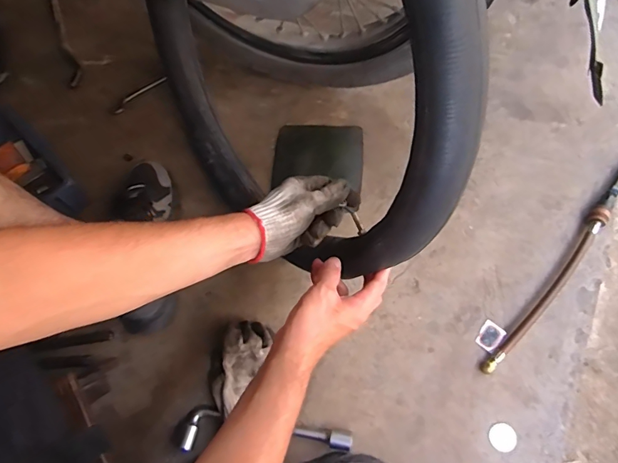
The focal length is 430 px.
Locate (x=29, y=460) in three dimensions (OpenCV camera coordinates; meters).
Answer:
(-0.242, 0.199, 0.373)

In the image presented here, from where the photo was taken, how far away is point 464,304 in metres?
0.68

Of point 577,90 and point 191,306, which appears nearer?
point 191,306

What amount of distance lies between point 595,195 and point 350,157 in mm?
423

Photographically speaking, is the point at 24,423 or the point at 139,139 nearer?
the point at 24,423

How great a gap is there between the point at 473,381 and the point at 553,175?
0.38 metres

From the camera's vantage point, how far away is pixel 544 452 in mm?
618

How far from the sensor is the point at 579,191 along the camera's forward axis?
0.74 meters

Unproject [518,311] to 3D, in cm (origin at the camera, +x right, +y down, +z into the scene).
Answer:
(32.9, 12.7, 67.8)

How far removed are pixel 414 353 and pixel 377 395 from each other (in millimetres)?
85

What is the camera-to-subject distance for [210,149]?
0.72 metres

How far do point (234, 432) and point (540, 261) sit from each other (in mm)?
564

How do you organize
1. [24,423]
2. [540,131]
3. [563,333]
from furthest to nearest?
[540,131], [563,333], [24,423]

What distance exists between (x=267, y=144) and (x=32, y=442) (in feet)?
1.84

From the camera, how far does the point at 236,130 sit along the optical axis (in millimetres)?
802

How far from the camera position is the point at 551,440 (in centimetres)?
62.3

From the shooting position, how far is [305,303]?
1.369 ft

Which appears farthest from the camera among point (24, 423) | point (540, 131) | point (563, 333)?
point (540, 131)

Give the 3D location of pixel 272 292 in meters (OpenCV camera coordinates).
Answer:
(-0.060, 0.098, 0.693)

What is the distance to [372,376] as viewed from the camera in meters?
0.65

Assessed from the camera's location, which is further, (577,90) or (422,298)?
(577,90)

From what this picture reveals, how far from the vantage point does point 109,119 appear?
816 millimetres

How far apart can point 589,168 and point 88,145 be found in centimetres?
90.3
